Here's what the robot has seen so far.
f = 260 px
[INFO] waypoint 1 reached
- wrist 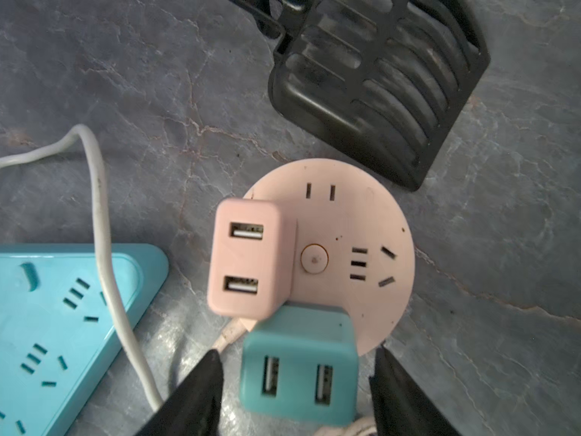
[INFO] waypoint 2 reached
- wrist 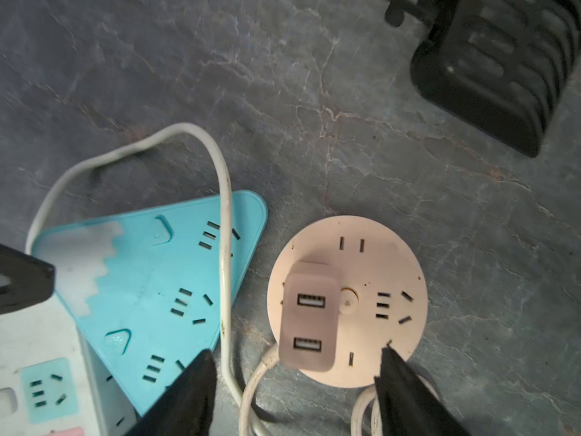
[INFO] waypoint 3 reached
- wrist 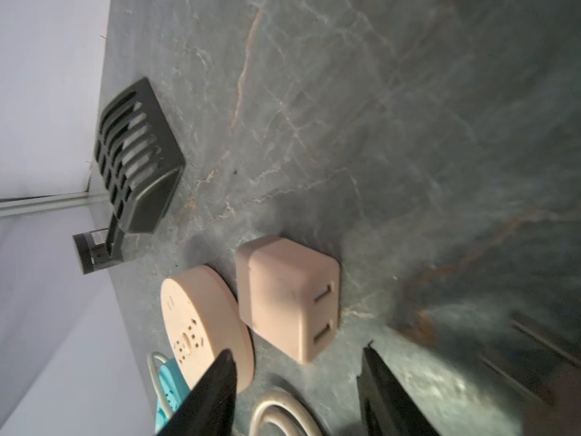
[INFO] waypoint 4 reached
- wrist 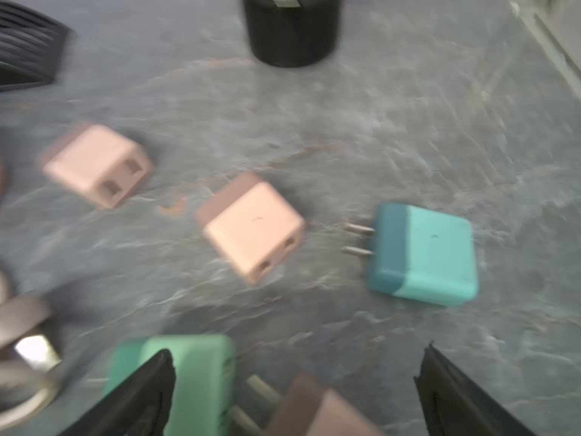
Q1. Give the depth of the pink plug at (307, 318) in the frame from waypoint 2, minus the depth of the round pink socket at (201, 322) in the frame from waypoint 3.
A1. -4.9cm

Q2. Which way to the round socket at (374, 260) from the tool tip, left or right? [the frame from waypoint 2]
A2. Right

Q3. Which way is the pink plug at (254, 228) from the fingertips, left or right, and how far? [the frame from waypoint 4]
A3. Left 2.1cm

